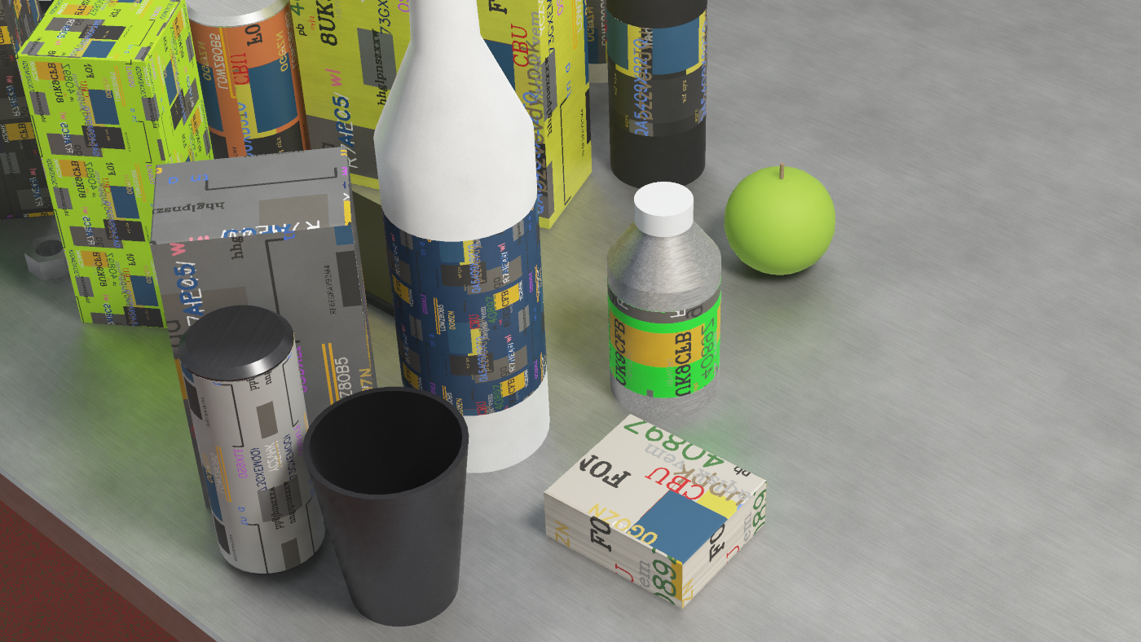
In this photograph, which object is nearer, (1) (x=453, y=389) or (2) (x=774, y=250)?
(1) (x=453, y=389)

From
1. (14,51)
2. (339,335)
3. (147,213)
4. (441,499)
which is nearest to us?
(441,499)

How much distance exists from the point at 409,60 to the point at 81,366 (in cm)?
31.8

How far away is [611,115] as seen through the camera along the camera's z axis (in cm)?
118.2

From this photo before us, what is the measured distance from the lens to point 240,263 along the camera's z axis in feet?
2.929

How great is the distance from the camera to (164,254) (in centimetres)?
88.4

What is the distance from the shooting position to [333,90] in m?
1.167

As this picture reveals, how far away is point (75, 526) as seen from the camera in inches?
38.62

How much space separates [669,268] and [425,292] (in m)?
0.128

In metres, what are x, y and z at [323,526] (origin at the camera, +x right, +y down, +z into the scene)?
(-0.123, 0.103, 0.961)

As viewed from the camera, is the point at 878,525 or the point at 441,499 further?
the point at 878,525

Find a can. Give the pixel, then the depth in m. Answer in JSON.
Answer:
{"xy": [252, 437], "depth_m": 0.888}

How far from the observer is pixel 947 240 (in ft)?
3.748

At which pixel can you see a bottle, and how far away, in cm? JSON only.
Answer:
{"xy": [664, 307], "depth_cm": 98.1}

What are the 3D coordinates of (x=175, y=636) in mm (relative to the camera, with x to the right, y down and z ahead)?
(-196, 156, 955)

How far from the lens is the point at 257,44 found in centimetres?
114.4

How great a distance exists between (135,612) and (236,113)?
0.992 m

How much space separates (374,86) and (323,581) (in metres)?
0.338

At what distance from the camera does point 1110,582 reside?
3.040 ft
